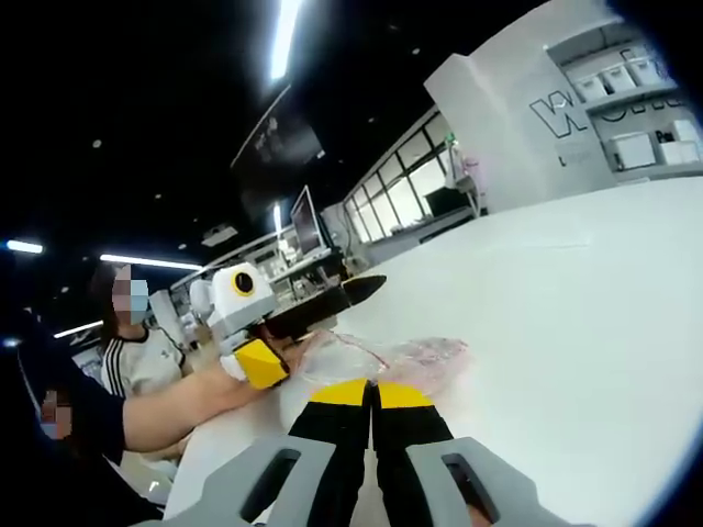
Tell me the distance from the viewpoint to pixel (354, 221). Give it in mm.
Roughly 5134 mm.

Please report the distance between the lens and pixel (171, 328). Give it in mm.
The camera is 4141 mm from pixel (171, 328).

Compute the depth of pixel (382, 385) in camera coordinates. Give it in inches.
Maybe 3.9 in.

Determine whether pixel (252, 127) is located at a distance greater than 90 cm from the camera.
yes

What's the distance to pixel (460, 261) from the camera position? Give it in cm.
That's 44.4 cm.

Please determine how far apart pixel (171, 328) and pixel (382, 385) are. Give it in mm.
Estimated: 6355 mm.

